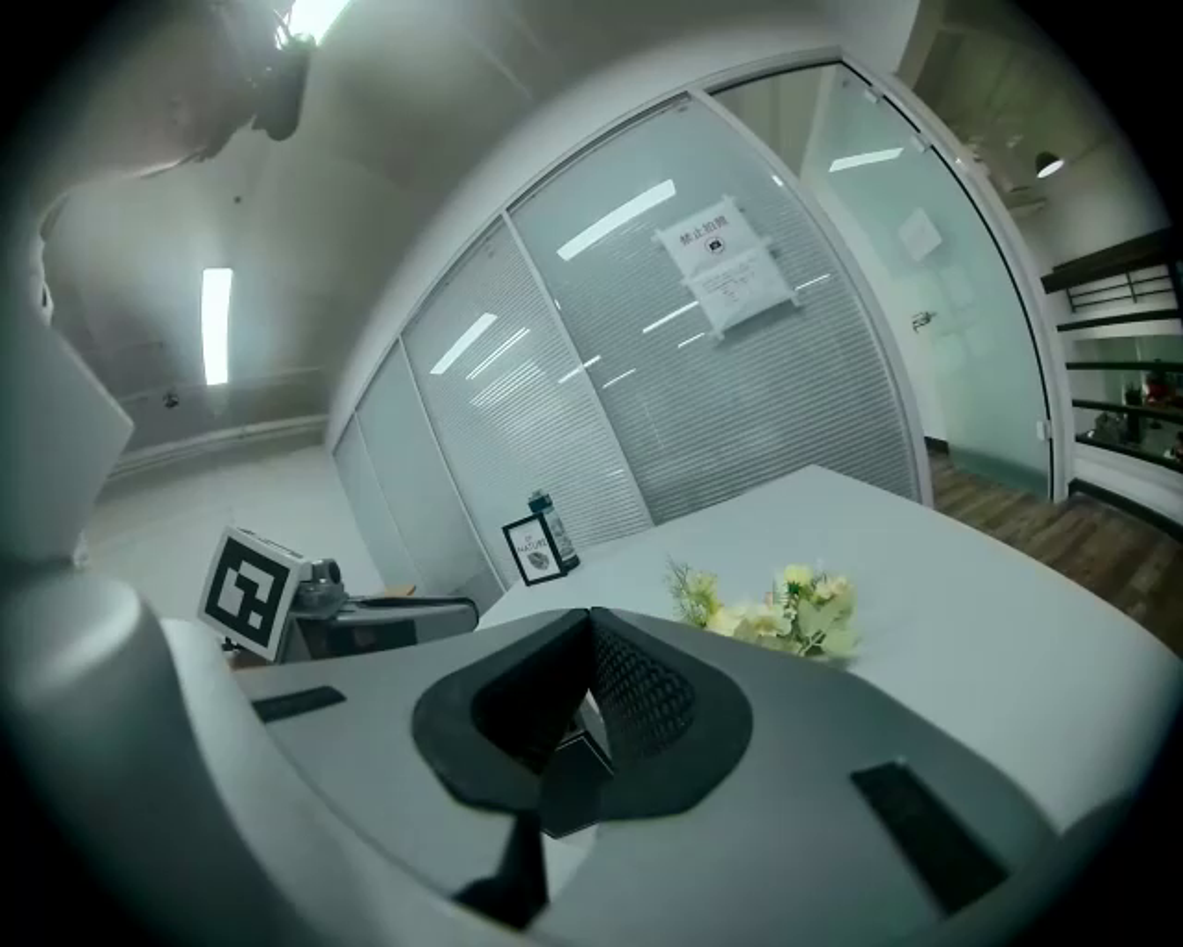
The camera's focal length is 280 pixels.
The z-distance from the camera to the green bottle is 32.4 in.
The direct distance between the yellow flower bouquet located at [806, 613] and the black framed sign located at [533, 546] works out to 28.4 in.
